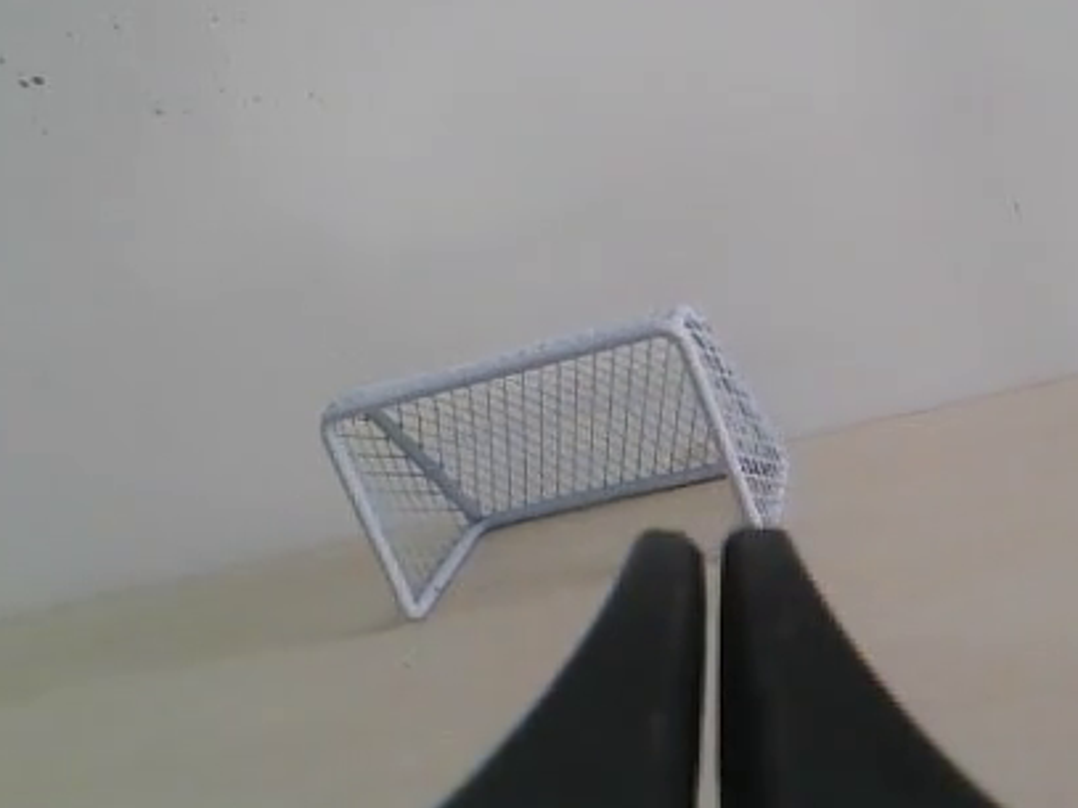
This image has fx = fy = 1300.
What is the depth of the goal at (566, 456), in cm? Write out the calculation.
True size ≈ 21.3 cm
Opposite edges: (355, 511), (755, 408)
Size in the image = √((755 - 355)² + (511 - 408)²) = 413 px
Distance from the camera = focal length · true size / size in the image = 1300 · 21.3 / 413 = 67.0 cm
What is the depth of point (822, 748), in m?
0.08
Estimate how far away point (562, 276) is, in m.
0.73
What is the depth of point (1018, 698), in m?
0.48
